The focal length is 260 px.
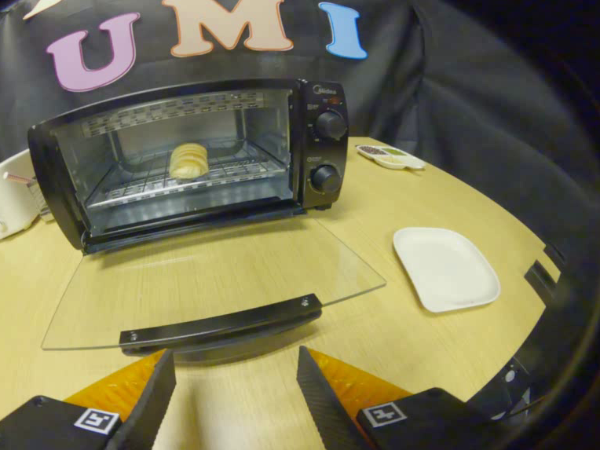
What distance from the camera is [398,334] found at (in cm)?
20.3

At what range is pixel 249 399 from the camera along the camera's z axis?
142mm

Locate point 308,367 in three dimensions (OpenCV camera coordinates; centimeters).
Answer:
(0.9, 8.5, 11.7)

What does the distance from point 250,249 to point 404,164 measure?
47.3 cm

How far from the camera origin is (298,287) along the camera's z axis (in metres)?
0.247

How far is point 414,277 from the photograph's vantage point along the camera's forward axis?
25.9cm

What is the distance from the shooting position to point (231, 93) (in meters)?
0.217

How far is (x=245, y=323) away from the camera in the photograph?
0.161 meters

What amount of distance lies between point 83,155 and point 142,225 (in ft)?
0.431

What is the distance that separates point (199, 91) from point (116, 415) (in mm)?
268

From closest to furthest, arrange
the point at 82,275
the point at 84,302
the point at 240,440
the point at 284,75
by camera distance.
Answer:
1. the point at 240,440
2. the point at 84,302
3. the point at 82,275
4. the point at 284,75

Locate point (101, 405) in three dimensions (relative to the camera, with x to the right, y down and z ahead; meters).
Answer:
(-0.070, 0.079, 0.051)

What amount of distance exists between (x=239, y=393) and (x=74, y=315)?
203mm

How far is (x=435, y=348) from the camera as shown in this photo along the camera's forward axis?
0.616 ft

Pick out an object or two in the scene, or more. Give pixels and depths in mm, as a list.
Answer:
- open toaster oven (192, 158): 271 mm
- door handle (221, 324): 157 mm

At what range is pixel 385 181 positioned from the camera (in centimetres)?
50.4

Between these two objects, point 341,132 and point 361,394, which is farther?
point 341,132
